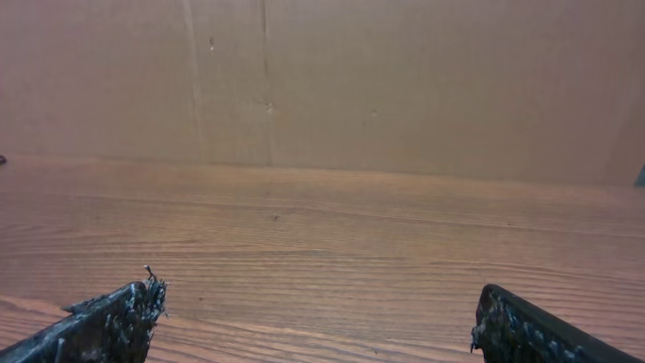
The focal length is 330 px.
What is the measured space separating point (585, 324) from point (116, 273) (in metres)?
0.49

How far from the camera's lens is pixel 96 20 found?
1.925ft

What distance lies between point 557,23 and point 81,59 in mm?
832

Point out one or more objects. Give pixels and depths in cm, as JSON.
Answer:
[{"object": "plain brown back wall", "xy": [404, 82], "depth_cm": 56.2}]

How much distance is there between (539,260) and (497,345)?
0.38 meters

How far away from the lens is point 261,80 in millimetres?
592

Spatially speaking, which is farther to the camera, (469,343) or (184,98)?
(184,98)

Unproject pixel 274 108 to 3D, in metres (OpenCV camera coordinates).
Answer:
(-0.084, -0.133, 0.610)

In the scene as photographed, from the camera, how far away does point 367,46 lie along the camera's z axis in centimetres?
54.8

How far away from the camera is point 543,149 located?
0.58 meters

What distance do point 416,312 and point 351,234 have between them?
0.14 metres

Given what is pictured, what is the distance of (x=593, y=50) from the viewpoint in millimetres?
506

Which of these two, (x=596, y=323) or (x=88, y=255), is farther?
(x=88, y=255)

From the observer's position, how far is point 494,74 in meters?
0.54

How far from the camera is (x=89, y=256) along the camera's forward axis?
39.8 cm

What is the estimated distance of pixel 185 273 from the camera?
37.2 cm

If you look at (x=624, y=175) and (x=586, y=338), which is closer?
(x=586, y=338)

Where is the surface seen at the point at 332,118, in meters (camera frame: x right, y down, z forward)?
(0.023, -0.113, 0.603)
